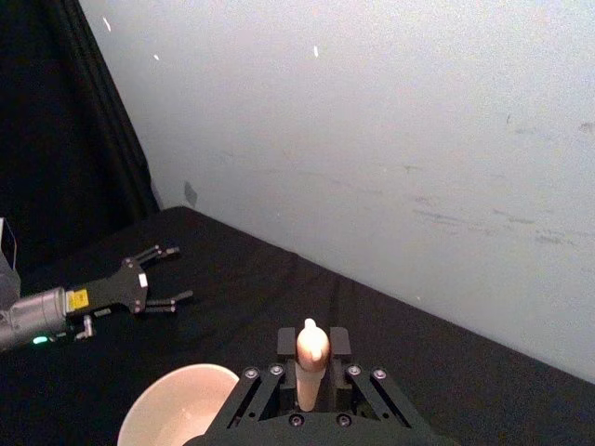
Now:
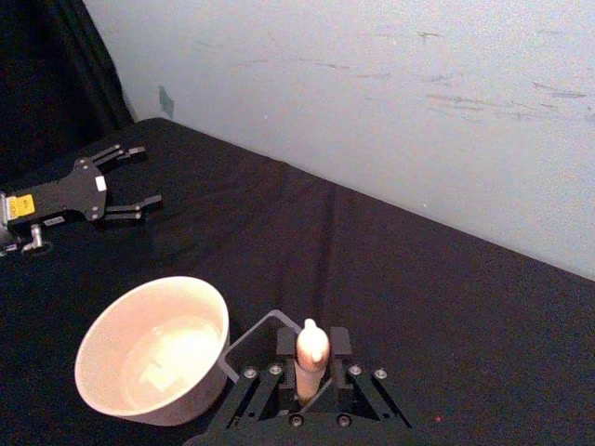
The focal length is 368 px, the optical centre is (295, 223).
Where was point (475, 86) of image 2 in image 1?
[450, 207]
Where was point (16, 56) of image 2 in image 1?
[66, 156]
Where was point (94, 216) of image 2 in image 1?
[137, 309]
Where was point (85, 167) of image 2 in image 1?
[131, 266]
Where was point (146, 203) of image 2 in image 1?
[180, 297]
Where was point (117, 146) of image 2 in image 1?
[156, 247]
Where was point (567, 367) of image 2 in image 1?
out of view
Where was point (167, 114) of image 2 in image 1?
[190, 204]
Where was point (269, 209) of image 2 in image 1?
[281, 298]
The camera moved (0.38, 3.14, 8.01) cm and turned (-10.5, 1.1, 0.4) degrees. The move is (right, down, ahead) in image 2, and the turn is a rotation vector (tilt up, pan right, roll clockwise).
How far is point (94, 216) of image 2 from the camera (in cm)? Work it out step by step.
Match in image 1: (137, 309)
Lens distortion: small
Without the rotation = (137, 309) rotated by (10.5, -1.1, -0.4) degrees = (133, 242)
Disparity in x = 133 - 94 = 39 px
Pixels from centre = 133 - 295 = -162 px
Depth = (focal length · move right - pixels from centre · move ahead) / disparity = (368 · 0.38 - (-162) · 8.01) / 39 = (139.84 - (-1297.62)) / 39 = 1437.46 / 39 = 36.9 cm
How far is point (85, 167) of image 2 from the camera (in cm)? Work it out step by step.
Match in image 1: (131, 266)
Lens distortion: small
Without the rotation = (131, 266) rotated by (10.5, -1.1, -0.4) degrees = (123, 200)
Disparity in x = 123 - 85 = 38 px
Pixels from centre = 123 - 295 = -172 px
Depth = (focal length · move right - pixels from centre · move ahead) / disparity = (368 · 0.38 - (-172) · 8.01) / 38 = (139.84 - (-1377.72)) / 38 = 1517.56 / 38 = 39.9 cm
